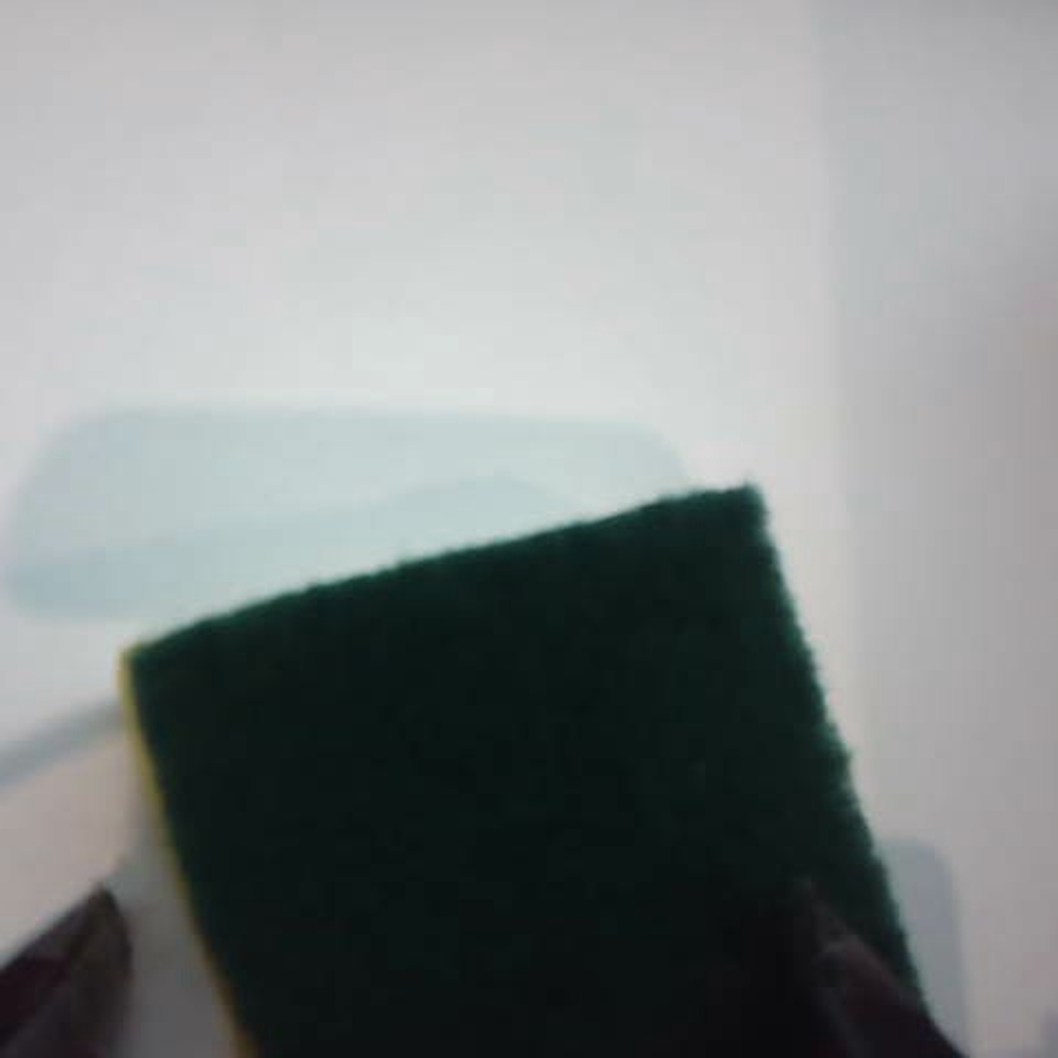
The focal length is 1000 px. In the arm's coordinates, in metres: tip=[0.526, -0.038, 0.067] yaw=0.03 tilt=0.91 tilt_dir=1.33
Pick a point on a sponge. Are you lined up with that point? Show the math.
Sponge: at (510, 772)
Going straight down, the gripper lands at: (450, 932)
Offset right in the image: about 0.004 m
Offset up in the image: about 0.015 m
Image right, in the arm's axes = (cos(yaw), sin(yaw)) = (cos(0.03), sin(0.03)) = (1.000, 0.030)
Image up, in the arm's axes = (-sin(yaw), cos(yaw)) = (-0.030, 1.000)
Move = offset right * image right + offset up * image up = 0.004 * (1.000, 0.030) + 0.015 * (-0.030, 1.000) = (0.004, 0.015) m
Goal = tip + move = (0.526, -0.038) + (0.004, 0.015) = (0.530, -0.023) m
Length of the move = sqrt(0.004^2 + 0.015^2) = 0.016 m
Lined up (within 0.02 m)? 0.016 < 0.02, so yes
